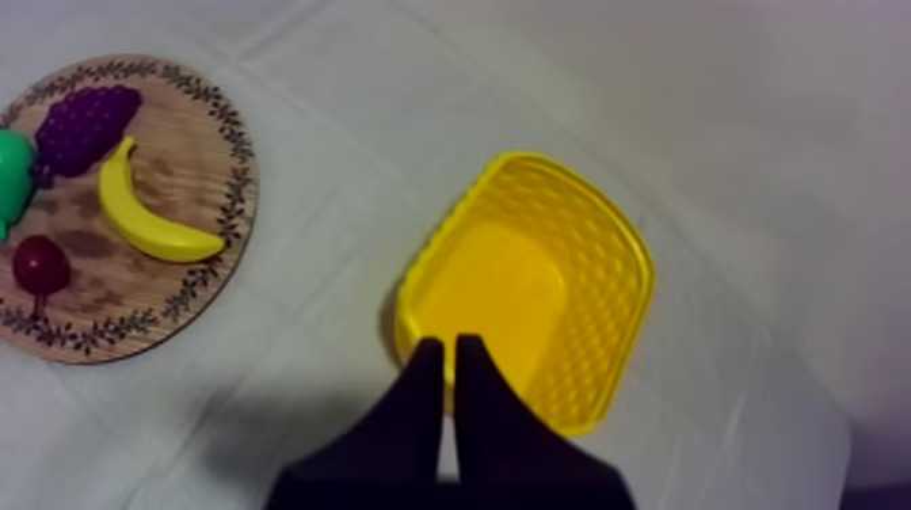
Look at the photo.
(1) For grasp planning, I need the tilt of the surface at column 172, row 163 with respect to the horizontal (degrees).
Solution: ~3°
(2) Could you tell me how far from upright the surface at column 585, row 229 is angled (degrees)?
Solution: ~7°
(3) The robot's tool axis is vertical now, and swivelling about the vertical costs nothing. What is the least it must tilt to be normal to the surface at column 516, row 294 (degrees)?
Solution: ~1°
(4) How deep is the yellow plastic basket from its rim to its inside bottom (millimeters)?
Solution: ~103 millimeters
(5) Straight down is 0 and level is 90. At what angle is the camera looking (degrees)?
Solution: ~30°
